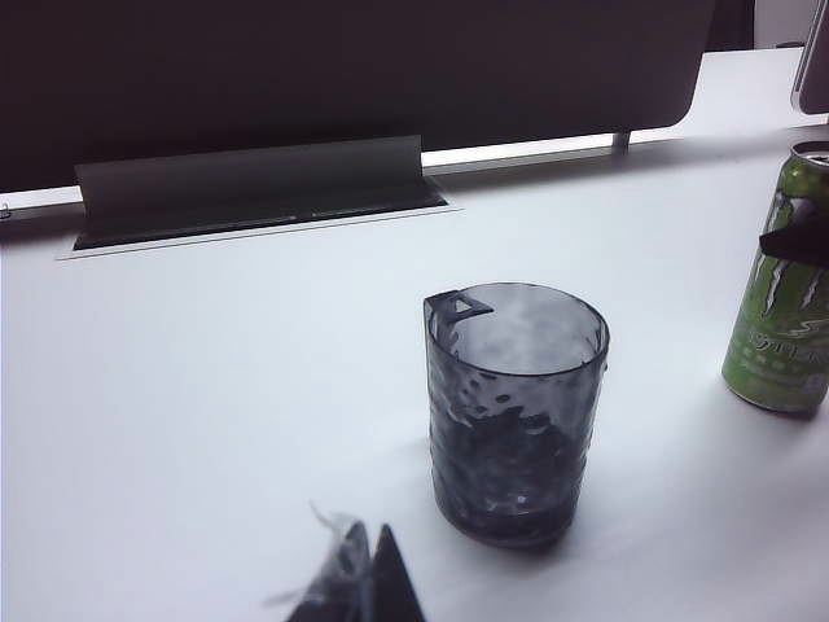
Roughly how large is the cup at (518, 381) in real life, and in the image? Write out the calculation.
True span ≈ 12.1 cm
Endpoints: (514, 283), (527, 547)
Span in pixels = √((527 - 514)² + (547 - 283)²) = 264 px
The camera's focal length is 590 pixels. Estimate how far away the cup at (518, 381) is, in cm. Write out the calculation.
Depth = focal length × true span / span in pixels = 590 × 12.1 / 264 = 27.0 cm
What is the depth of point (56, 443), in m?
0.329
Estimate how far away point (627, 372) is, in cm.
38.1
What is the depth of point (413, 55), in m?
0.662
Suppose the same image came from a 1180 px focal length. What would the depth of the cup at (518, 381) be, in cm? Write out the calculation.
Depth = focal length × true span / span in pixels = 1180 × 12.1 / 264 = 54.1 cm
